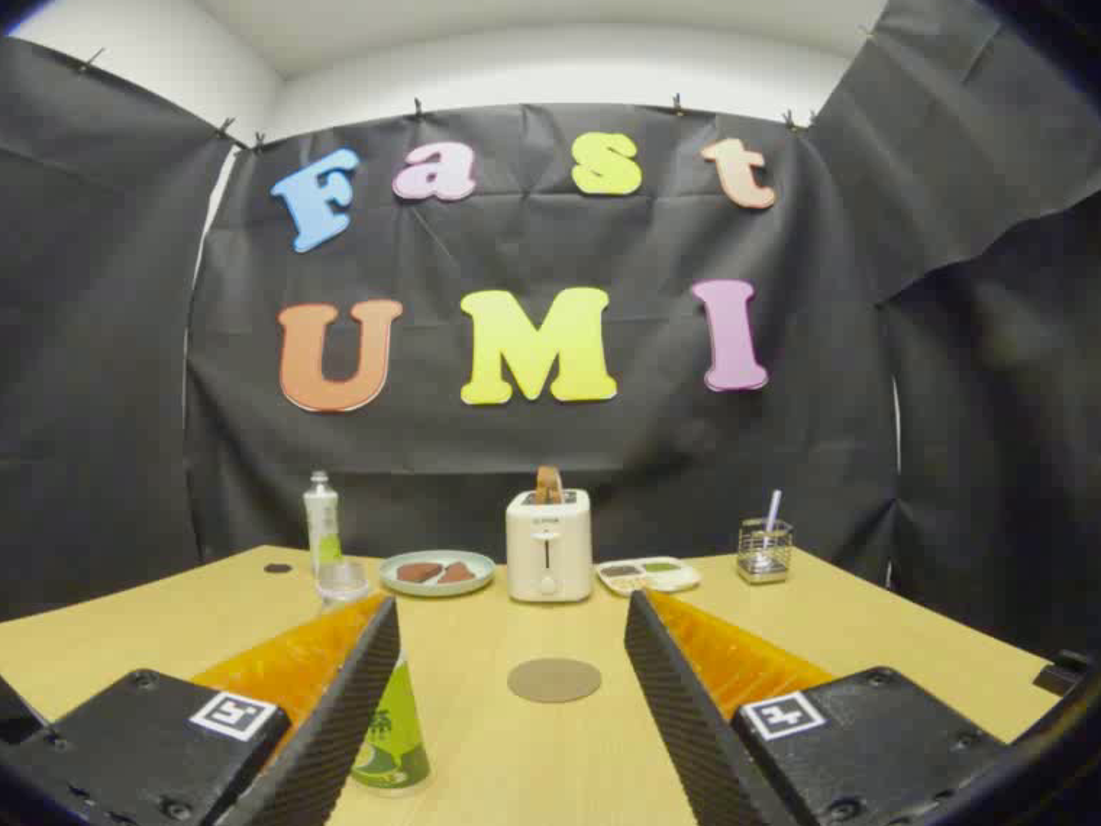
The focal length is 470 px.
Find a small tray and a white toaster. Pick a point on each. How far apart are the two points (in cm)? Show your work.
Small tray: at (646, 576), depth ≈ 68.0 cm
White toaster: at (546, 547), depth ≈ 62.7 cm
Gap in the image plane ≈ 18.2 cm
Depth gap = 68.0 - 62.7 = 5.3 cm
Straight-line distance = √(gap in the image plane² + depth gap²) = √(18.2² + 5.3²) = 19.0 cm
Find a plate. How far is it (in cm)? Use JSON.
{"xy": [438, 570], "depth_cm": 76.6}
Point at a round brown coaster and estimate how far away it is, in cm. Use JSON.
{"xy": [552, 678], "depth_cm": 39.9}
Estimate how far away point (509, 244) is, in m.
1.047
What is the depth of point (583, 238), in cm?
103.0
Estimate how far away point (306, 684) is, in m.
0.084
